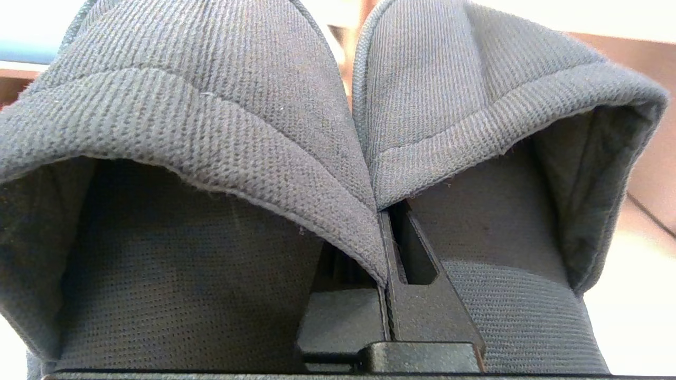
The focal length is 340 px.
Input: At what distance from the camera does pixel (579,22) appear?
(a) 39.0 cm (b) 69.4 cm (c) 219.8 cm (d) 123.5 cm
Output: b
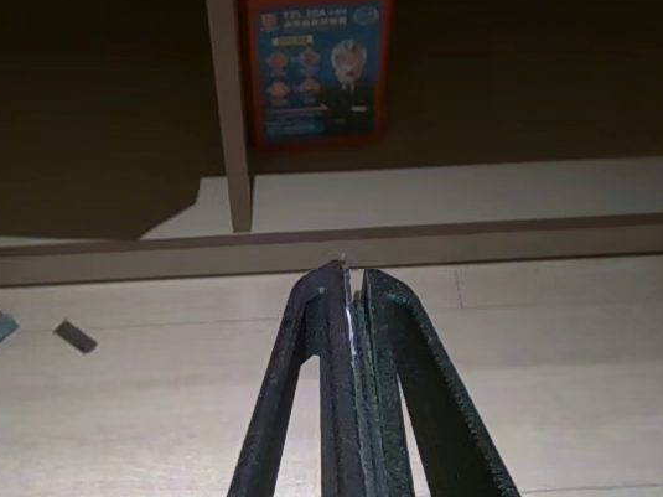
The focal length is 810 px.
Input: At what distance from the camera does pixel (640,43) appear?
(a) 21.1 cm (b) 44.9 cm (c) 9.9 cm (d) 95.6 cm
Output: d
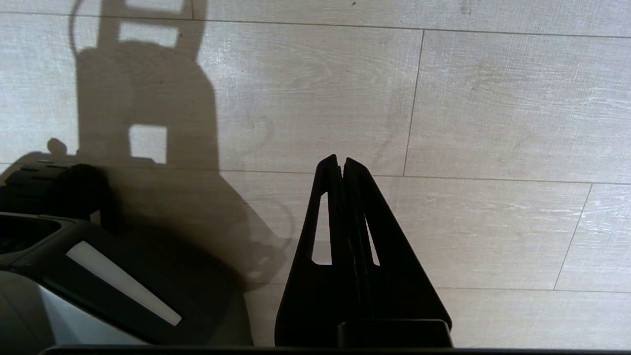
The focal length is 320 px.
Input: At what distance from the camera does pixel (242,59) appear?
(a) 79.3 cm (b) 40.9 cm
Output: b
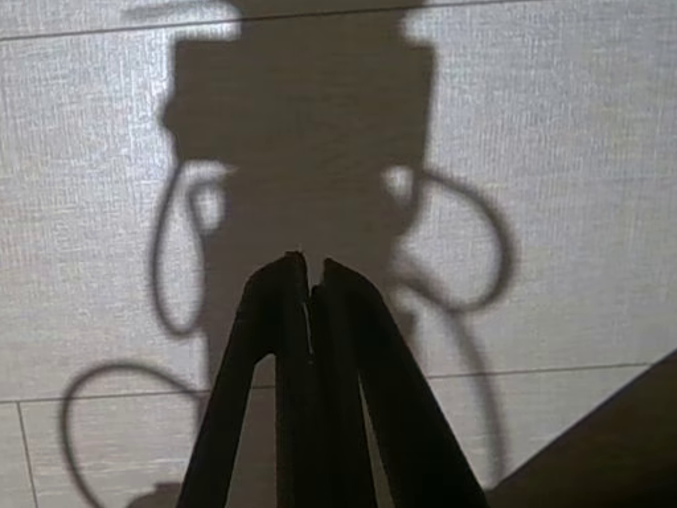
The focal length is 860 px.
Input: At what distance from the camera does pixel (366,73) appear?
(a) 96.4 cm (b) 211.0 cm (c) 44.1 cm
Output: c
